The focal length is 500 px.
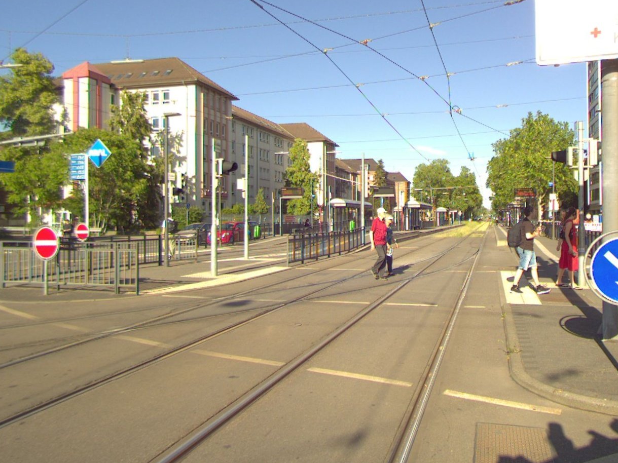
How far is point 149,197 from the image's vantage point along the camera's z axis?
57.9 metres

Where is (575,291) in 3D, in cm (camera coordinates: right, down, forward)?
(504, 110, 895)

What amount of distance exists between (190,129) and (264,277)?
5188 centimetres

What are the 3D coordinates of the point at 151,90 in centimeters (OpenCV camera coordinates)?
(-1909, -1677, 6378)

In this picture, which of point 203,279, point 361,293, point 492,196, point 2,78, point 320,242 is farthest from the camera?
point 492,196

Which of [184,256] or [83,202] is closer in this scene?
[184,256]

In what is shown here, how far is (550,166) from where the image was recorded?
2699 centimetres

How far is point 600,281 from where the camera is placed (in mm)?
4421

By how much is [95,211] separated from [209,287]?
1637 inches

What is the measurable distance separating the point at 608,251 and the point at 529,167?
28.3 m

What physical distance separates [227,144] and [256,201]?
9663 millimetres

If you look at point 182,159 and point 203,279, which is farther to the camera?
point 182,159

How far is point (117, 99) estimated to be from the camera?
6438 cm

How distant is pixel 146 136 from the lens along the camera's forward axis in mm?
59068

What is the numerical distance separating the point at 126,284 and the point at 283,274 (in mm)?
3669

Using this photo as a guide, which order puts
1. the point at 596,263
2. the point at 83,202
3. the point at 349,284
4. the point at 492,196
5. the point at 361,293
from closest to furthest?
the point at 596,263 < the point at 361,293 < the point at 349,284 < the point at 83,202 < the point at 492,196

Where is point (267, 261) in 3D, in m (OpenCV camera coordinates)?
(-1.25, 0.90, 16.15)

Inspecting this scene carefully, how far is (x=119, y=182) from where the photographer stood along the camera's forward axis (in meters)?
48.1

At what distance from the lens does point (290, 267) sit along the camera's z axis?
584 inches

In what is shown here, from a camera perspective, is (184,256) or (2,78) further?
(2,78)

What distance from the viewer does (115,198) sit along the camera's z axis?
5435cm

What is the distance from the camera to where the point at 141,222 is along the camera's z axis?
6374cm

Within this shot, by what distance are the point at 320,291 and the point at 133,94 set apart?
168 ft
